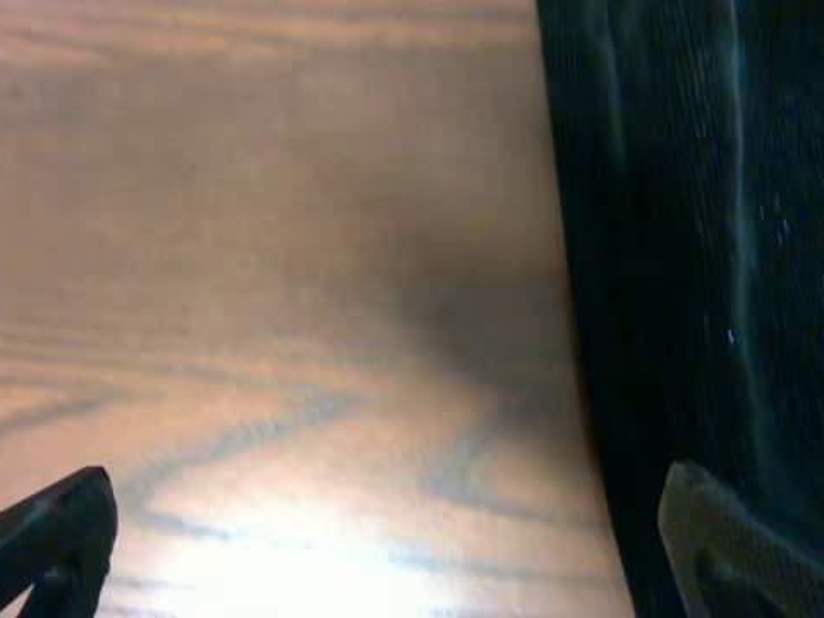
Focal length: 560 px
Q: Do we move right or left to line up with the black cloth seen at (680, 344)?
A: Right.
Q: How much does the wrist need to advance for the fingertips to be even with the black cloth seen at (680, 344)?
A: 14.2 centimetres.
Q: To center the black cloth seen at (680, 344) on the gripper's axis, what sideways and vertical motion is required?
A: 12.9 centimetres right, then 4.4 centimetres down.
